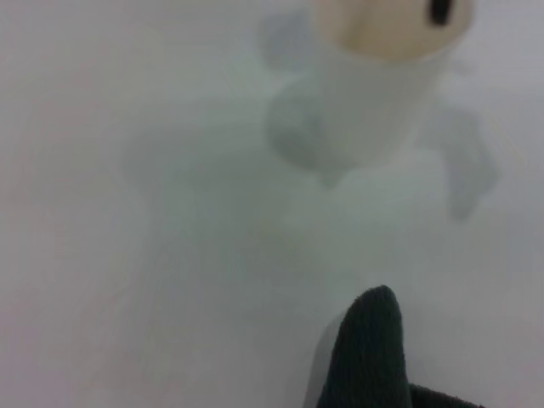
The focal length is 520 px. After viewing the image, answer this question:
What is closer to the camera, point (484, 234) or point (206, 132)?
point (484, 234)

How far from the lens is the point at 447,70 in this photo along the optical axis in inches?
12.47

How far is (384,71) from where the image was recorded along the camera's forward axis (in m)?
0.213

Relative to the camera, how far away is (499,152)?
0.282m

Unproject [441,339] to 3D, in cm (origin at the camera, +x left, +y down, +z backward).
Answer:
(-7.7, 5.9, -23.0)

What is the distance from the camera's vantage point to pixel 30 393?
0.226m

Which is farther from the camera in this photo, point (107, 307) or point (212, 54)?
point (212, 54)

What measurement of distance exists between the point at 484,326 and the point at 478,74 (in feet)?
0.522

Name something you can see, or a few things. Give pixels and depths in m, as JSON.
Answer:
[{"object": "cup", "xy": [374, 94], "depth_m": 0.227}]

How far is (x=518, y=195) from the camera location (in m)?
0.268

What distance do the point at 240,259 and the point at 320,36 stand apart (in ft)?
0.365

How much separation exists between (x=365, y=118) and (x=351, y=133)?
1.8 cm

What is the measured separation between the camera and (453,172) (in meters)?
0.277

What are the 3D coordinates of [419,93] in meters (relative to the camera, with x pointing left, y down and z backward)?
(-0.068, -0.050, -0.232)

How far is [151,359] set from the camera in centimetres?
23.2

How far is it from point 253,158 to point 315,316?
0.097m

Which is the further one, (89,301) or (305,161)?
(305,161)

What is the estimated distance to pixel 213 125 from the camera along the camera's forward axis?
0.304m
